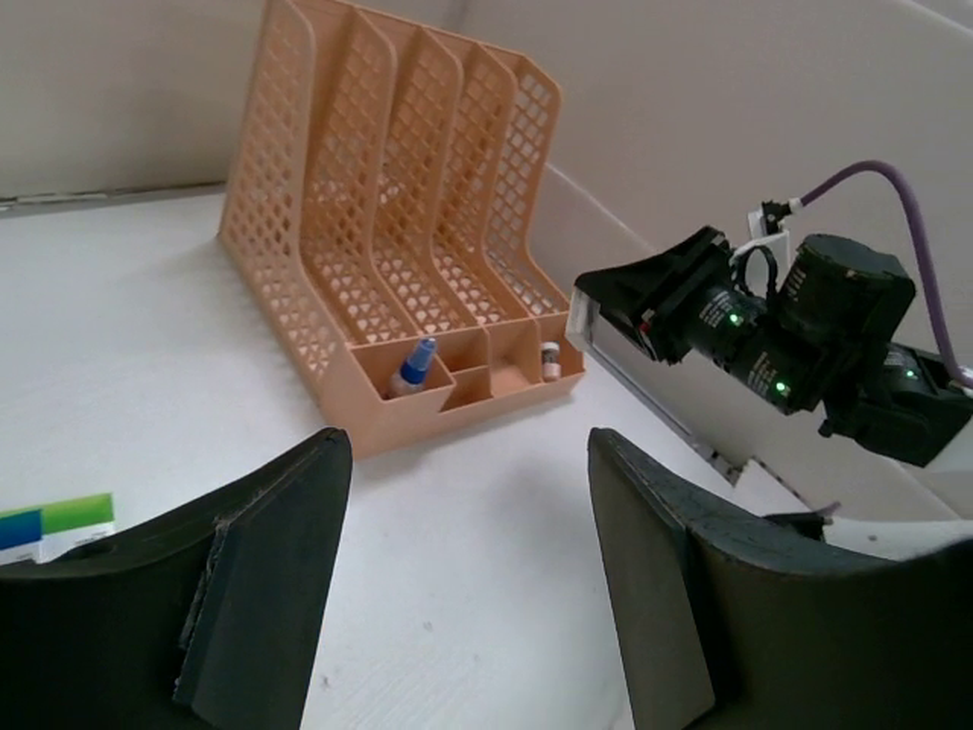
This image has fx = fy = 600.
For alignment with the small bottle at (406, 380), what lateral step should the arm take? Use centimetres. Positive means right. -6.6
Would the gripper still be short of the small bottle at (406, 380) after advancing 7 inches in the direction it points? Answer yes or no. yes
